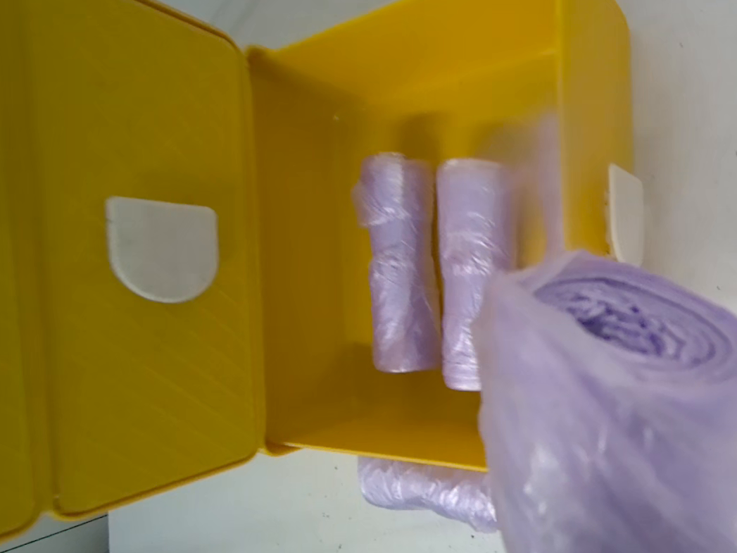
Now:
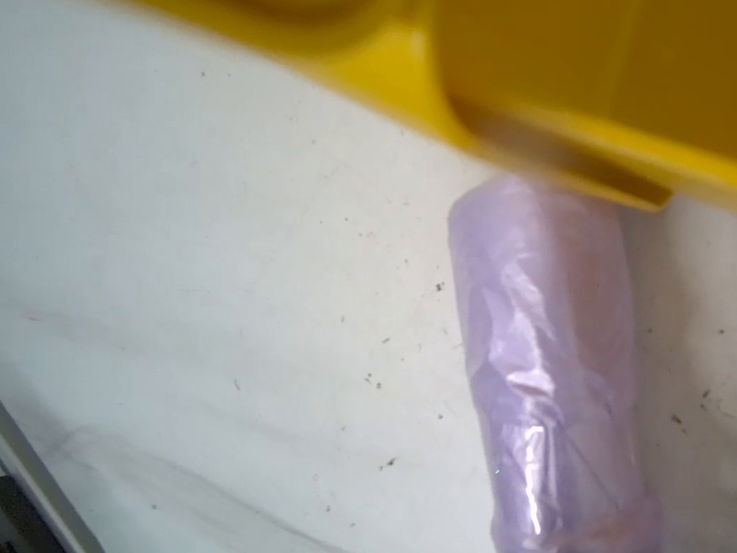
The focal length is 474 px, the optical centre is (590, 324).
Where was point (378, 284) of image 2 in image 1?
[314, 474]
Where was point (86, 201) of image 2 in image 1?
[193, 483]
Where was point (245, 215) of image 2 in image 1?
[262, 465]
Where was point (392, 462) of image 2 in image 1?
[337, 546]
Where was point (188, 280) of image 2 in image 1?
[245, 502]
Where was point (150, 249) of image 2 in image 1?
[226, 495]
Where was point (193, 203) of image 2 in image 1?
[240, 467]
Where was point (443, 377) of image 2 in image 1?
[343, 501]
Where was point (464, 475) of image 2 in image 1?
[360, 538]
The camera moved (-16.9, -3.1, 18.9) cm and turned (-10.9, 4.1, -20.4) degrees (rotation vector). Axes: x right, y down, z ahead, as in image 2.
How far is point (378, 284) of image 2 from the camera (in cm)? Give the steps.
Same point in image 1: (314, 474)
Lens distortion: small, but non-square pixels can throw off triangulation
Depth by eye ≈ 13.7 cm
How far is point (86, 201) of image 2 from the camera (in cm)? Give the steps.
Same point in image 1: (193, 483)
Lens distortion: small, but non-square pixels can throw off triangulation
Depth by eye ≈ 19.8 cm
